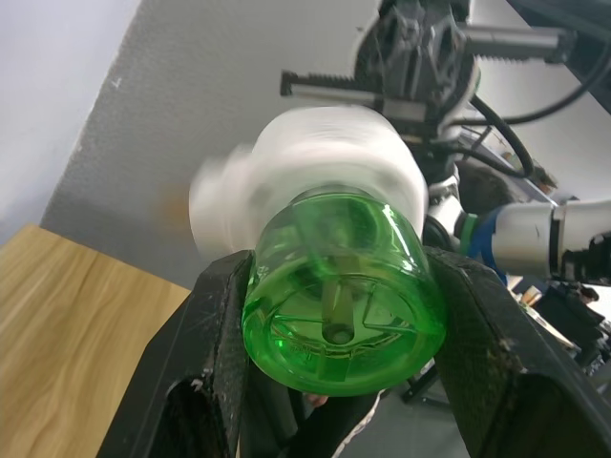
**What width must the gripper clear to close on the green liquid bottle at (x=345, y=315)? Tell me briefly.**
About 3.9 centimetres across.

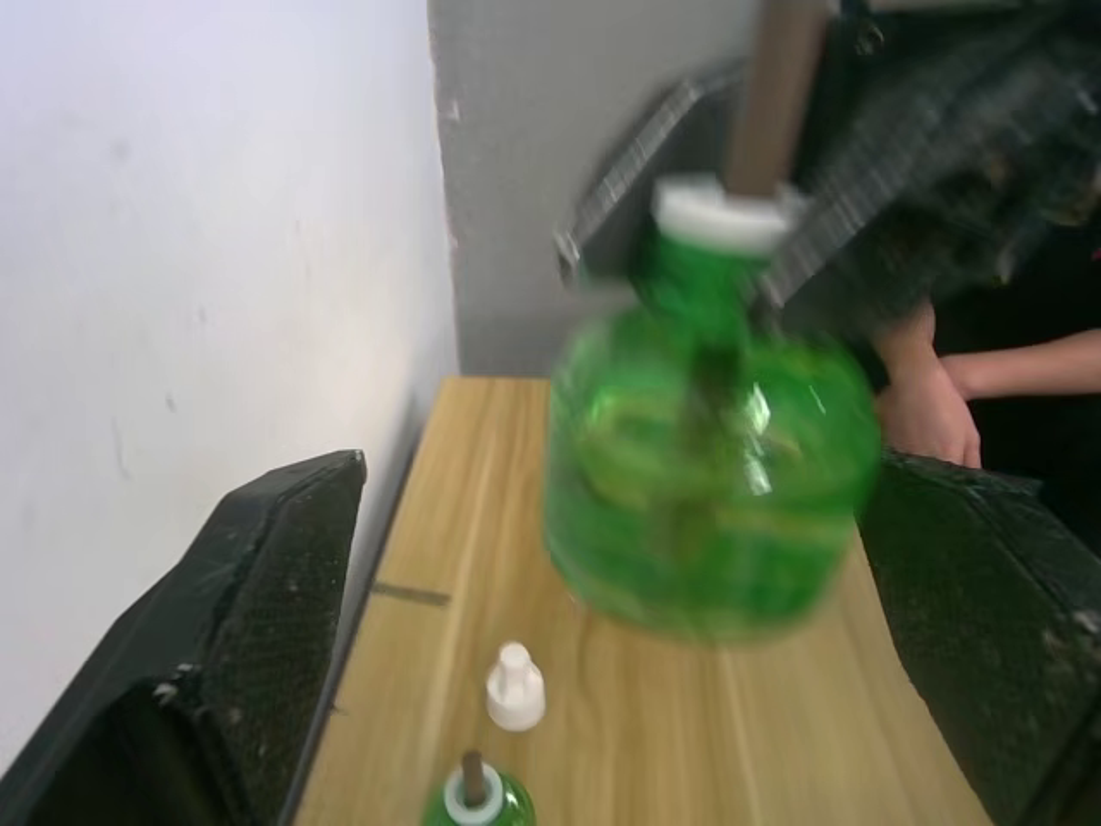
**What width must the gripper clear to close on the white cap at (x=513, y=687)? Tell me briefly.**
About 2.5 centimetres across.

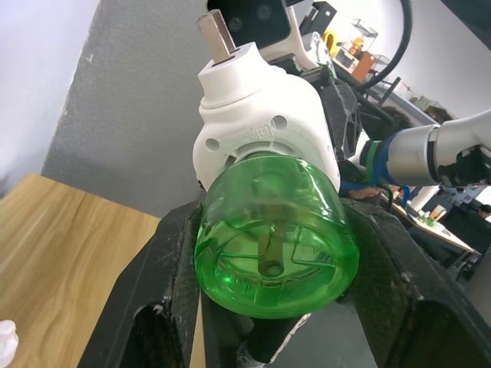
**What width must the gripper clear to close on the green bottle at (x=277, y=252)? Tell me briefly.**
About 4.2 centimetres across.

